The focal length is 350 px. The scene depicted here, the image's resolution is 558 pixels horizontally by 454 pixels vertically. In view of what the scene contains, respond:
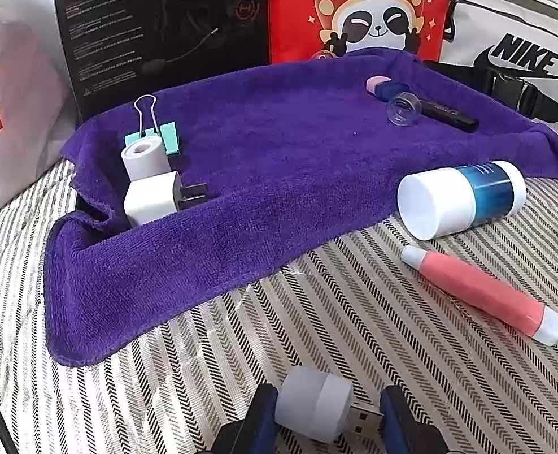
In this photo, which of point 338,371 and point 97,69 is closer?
point 338,371

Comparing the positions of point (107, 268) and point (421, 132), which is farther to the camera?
point (421, 132)

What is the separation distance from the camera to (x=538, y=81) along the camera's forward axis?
1.142 feet

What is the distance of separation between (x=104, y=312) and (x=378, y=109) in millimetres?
277

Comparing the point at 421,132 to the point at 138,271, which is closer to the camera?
the point at 138,271

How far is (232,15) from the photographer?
1.025 ft

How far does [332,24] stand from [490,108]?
187mm

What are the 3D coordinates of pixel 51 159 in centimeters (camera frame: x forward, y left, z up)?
(29.9, 23.4, 8.3)

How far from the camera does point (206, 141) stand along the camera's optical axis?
270 millimetres

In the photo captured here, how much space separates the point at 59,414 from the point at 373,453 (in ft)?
0.451

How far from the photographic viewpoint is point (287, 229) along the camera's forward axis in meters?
0.161

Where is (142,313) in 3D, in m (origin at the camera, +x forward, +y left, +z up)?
(0.144, 0.062, -0.036)

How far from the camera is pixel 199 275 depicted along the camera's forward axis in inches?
5.95

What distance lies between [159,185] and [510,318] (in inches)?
7.37

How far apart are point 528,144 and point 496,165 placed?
0.069m

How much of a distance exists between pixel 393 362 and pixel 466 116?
9.84 inches

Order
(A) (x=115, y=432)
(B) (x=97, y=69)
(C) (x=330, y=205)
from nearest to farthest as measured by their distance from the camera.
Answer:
1. (A) (x=115, y=432)
2. (C) (x=330, y=205)
3. (B) (x=97, y=69)

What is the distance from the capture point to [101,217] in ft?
0.541

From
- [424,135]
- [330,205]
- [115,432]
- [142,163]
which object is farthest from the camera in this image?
[424,135]

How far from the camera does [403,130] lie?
0.876ft

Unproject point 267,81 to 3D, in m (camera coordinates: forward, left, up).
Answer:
(0.320, 0.014, 0.144)

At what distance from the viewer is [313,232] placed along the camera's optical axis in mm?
168

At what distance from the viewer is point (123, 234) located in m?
0.140
